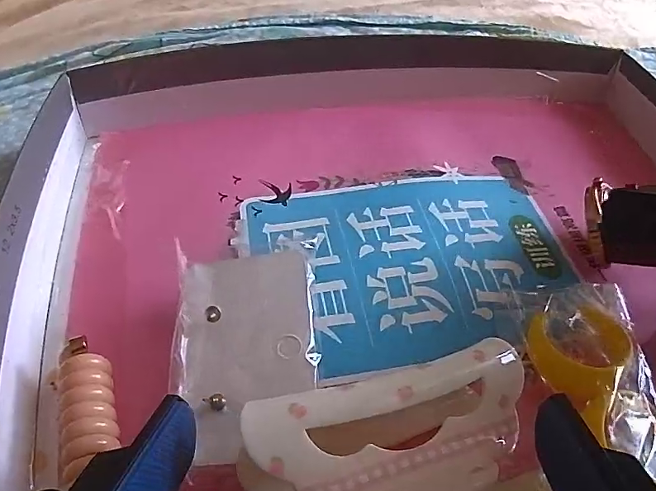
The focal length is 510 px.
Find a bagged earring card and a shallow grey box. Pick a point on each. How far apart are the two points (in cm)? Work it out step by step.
Bagged earring card: at (248, 342), depth ≈ 14.4 cm
Shallow grey box: at (33, 210), depth ≈ 15.8 cm
Offset in the image plane ≈ 9.8 cm
Depth offset = 15.8 − 14.4 = 1.4 cm
Straight-line distance = √(offset in the image plane² + depth offset²) = √(9.8² + 1.4²) = 9.9 cm
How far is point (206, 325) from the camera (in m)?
0.146
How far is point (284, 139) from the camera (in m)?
0.221
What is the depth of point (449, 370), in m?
0.125
